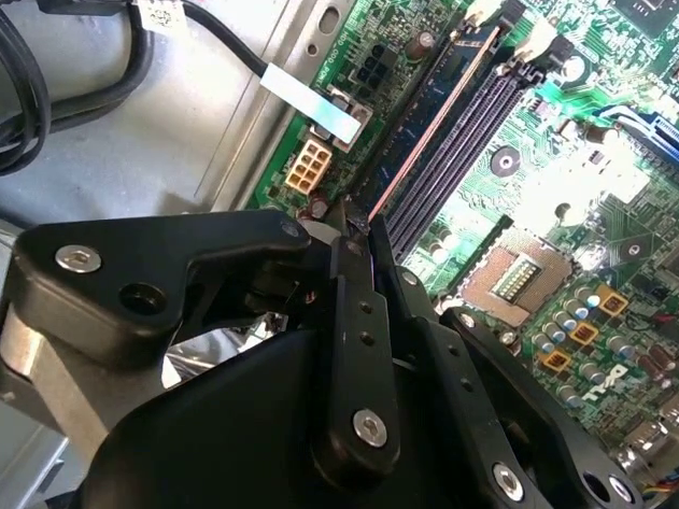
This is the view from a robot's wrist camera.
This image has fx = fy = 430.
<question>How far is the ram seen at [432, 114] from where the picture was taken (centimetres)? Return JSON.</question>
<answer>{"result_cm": 14.1}</answer>
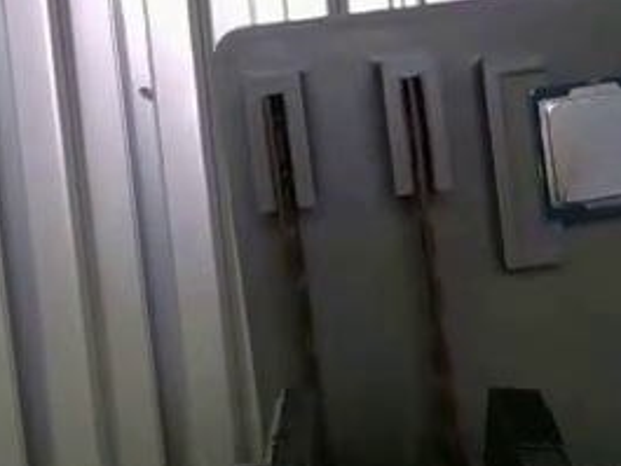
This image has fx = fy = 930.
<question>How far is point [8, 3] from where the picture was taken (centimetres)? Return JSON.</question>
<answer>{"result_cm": 26.2}</answer>
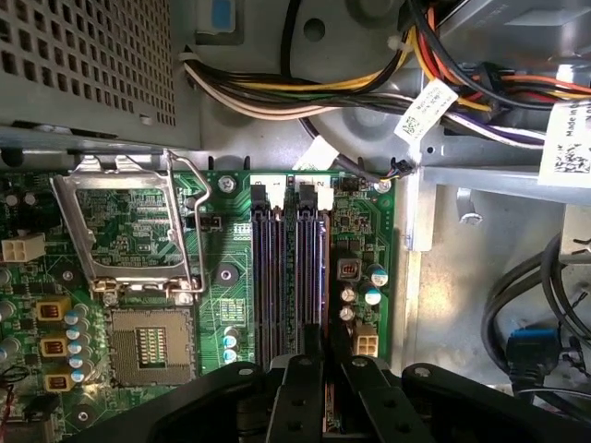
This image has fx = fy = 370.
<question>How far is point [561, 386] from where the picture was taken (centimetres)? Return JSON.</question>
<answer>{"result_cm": 18.8}</answer>
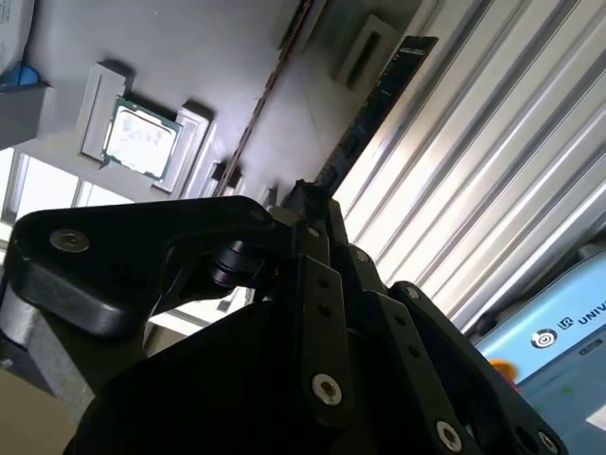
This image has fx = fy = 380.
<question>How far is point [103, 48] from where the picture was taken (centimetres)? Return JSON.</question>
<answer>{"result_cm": 19.8}</answer>
